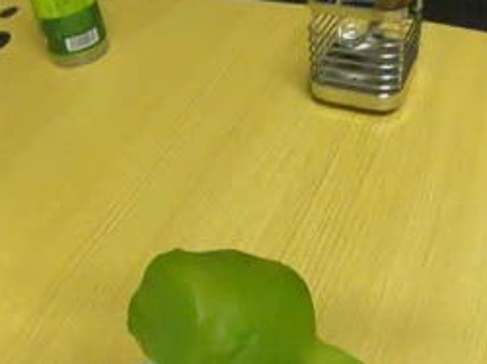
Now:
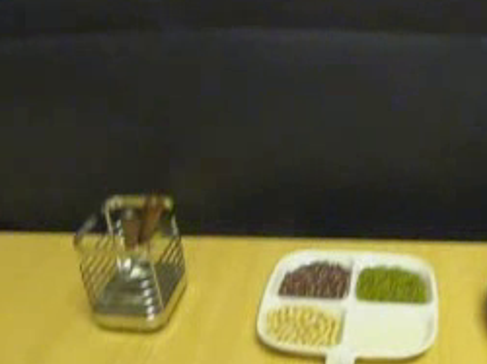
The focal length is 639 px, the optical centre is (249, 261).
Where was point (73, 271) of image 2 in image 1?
[290, 35]
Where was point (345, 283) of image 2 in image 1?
out of view
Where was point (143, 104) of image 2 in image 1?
out of view
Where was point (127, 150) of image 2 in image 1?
out of view
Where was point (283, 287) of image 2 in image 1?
out of view
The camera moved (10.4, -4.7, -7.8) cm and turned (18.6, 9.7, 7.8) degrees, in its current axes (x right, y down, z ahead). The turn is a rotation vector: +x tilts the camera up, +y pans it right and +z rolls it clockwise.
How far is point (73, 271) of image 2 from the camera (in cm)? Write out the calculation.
In image 1: (290, 35)
Lens distortion: too large to triangulate
Estimated depth ~ 70.1 cm
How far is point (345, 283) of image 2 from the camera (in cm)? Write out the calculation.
In image 1: out of view, so can't triangulate
Estimated depth ~ 59.7 cm
